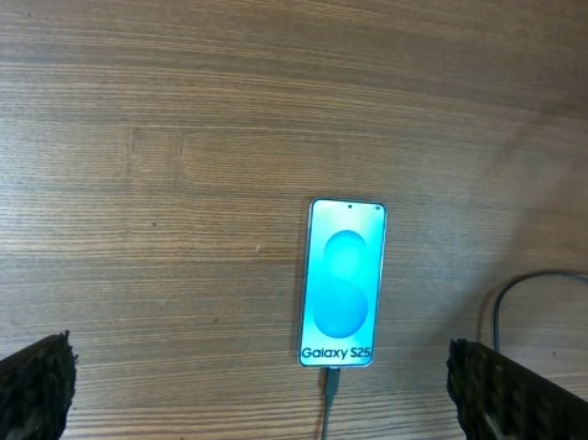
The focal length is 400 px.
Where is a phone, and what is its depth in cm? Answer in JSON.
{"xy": [347, 229], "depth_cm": 34.7}
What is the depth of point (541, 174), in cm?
40.2
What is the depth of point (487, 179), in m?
0.387
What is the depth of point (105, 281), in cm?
31.1
